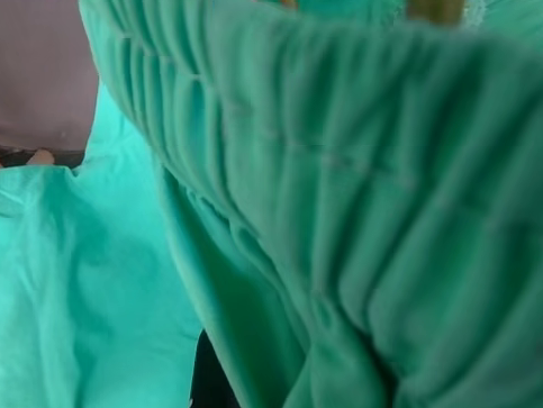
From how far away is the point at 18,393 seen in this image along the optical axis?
0.129 meters

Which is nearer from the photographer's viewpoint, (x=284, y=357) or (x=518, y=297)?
(x=518, y=297)

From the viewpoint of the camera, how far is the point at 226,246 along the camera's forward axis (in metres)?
0.082

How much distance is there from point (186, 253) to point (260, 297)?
0.63 inches

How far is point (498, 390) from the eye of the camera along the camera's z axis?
5.0cm

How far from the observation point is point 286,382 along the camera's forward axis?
7.2cm

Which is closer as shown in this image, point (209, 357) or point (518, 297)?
point (518, 297)

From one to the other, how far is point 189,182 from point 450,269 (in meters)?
0.044

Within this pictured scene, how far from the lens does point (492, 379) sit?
5.0cm

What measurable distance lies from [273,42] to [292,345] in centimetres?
4.8

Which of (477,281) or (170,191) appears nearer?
(477,281)

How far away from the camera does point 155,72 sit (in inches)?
2.94

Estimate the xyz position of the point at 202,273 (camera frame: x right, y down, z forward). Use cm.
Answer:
(-1.2, 1.3, 8.0)

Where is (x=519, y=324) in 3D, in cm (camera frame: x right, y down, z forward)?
(2.6, 1.3, 4.9)

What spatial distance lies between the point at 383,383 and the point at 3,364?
0.423ft

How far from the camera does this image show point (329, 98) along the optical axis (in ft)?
0.184

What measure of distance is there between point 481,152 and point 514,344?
2.1 centimetres

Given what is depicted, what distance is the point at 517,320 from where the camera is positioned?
0.049 m

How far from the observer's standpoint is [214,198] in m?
0.074

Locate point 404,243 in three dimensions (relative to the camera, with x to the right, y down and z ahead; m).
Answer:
(0.016, 0.005, 0.054)
